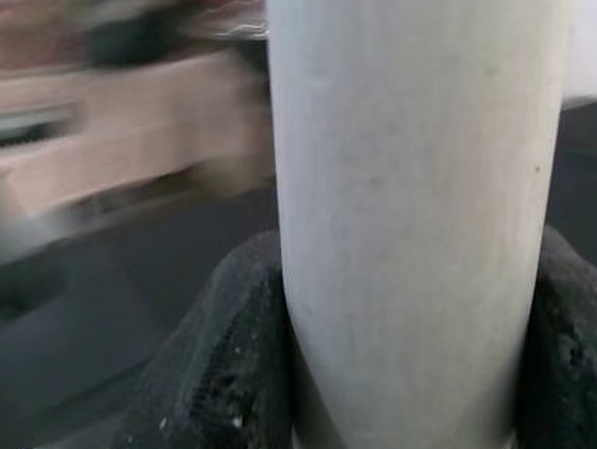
Say which is more distant from the camera: the point at x=211, y=286 or the point at x=549, y=38.
(1) the point at x=211, y=286 (2) the point at x=549, y=38
1
How far off is the point at x=538, y=392 from the point at x=549, y=38?
(1) 0.021 m (2) 0.010 m (3) 0.044 m
3
What's the camera's distance to the point at x=172, y=359?
(1) 0.011 m (2) 0.068 m (3) 0.037 m (4) 0.020 m
2
How far away does the point at x=376, y=340 sit from the point where this was shot?
(1) 0.127 m (2) 0.064 m (3) 0.253 m
2
Depth of the point at x=428, y=161 from the viewer?
(1) 0.086 m (2) 0.055 m
2
Give me the range from the camera to the point at x=299, y=137.
(1) 0.242 m (2) 0.121 m (3) 0.061 m
3
